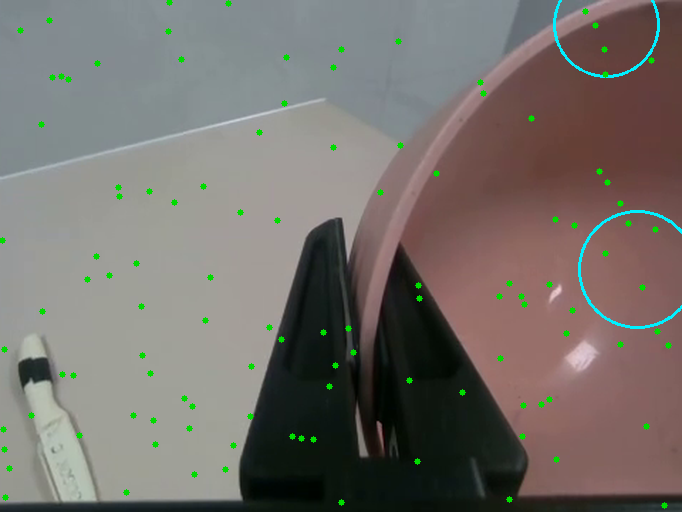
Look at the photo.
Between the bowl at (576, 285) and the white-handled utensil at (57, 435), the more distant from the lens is the white-handled utensil.
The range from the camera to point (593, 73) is 115 mm.
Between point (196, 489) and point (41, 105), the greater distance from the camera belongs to point (41, 105).
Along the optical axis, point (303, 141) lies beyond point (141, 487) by 420 mm.
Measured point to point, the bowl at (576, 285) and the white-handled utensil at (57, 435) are 338 mm apart.
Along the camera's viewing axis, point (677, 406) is 151 mm out.
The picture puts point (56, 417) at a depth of 320 mm.
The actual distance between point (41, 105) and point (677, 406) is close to 675 mm.
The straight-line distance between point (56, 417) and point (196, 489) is 116 mm.
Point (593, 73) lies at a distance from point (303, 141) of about 635 mm.
